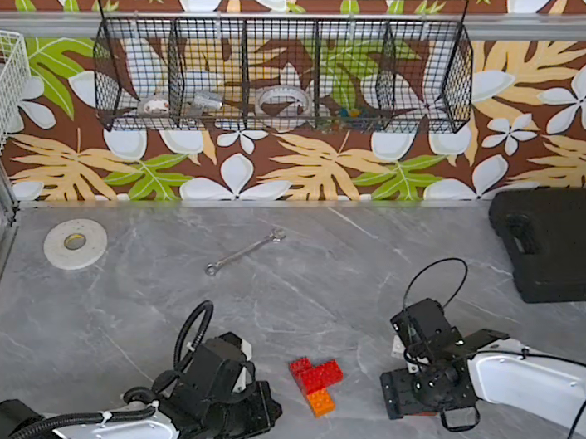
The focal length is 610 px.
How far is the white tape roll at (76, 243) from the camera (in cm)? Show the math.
Actual size ≈ 12.7 cm
Edge pixels: (43, 243), (109, 243)
Apparent size = 109 - 43 = 66 px
Distance from the camera = focal length * actual size / apparent size = 610 * 12.7 / 66 = 117.4 cm
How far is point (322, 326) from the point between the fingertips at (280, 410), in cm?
19.2
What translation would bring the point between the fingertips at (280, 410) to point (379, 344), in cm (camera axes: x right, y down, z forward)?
17.0, -8.4, 11.2
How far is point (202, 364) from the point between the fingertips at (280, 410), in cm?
23.4
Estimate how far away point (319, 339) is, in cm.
103.9
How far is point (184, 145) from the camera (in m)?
1.17
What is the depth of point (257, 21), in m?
0.92
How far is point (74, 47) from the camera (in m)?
0.99
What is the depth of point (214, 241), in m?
1.19
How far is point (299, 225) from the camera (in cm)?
120.8
